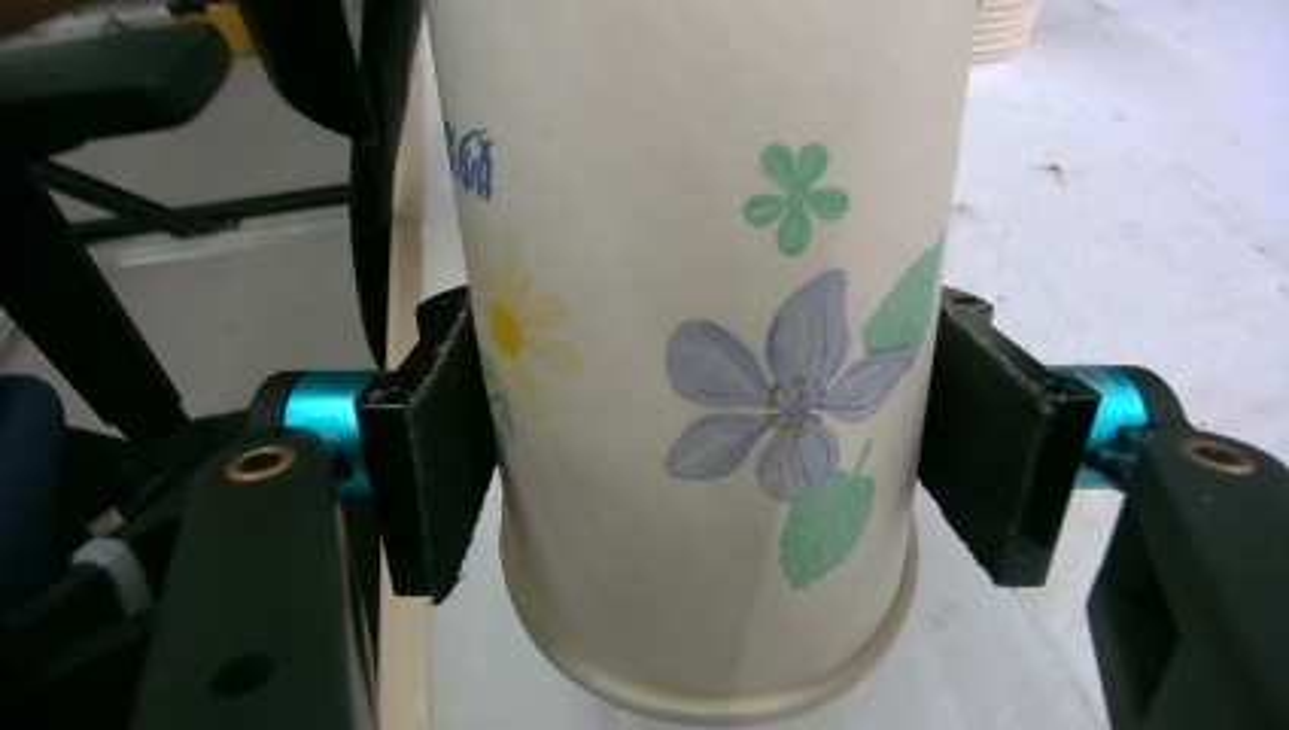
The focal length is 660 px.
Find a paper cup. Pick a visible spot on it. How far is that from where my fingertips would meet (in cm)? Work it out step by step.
Where the fingertips would meet: pixel (696, 402), depth ≈ 11.2 cm
Paper cup: pixel (703, 144), depth ≈ 6.0 cm
Forward = object depth - fingertip depth = 6.0 - 11.2 = -5.2 cm
Right of the fingertips ≈ -0.3 cm
Down from the fingertips ≈ -2.7 cm
Straight-line distance = √(forward² + right² + down²) = √((-5.2)² + (-0.3)² + (-2.7)²) = 5.9 cm
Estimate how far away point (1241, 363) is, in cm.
19.9
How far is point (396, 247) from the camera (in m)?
0.268
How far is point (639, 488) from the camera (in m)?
0.077
